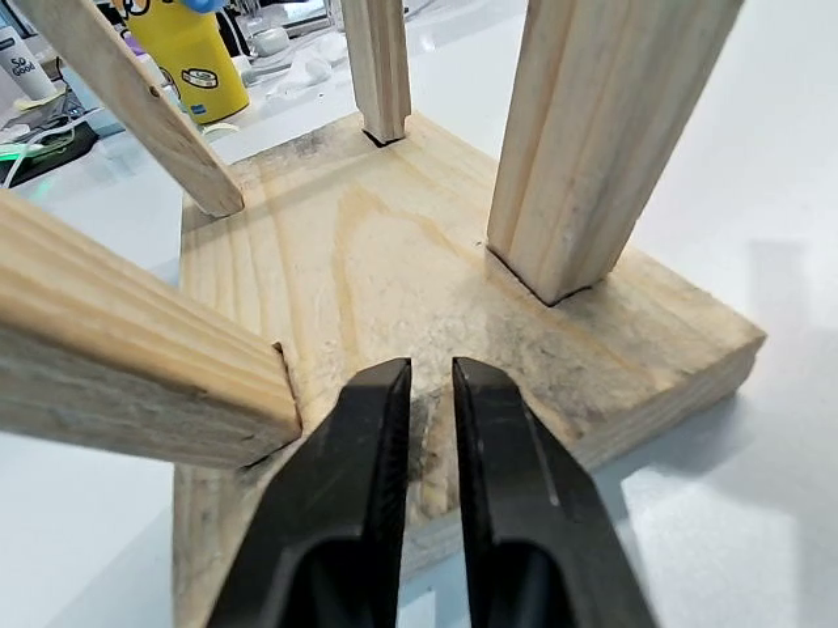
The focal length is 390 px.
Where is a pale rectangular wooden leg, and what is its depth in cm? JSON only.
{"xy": [612, 75], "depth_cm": 7.8}
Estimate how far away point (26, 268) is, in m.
0.061
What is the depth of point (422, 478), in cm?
9.3
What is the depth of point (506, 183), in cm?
12.0
